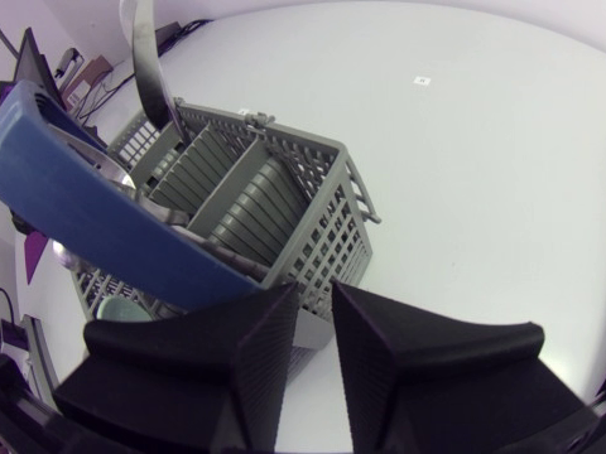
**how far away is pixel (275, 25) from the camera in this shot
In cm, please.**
49.3 cm

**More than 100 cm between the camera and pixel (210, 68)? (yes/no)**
no

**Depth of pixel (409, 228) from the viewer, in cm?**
21.1 cm

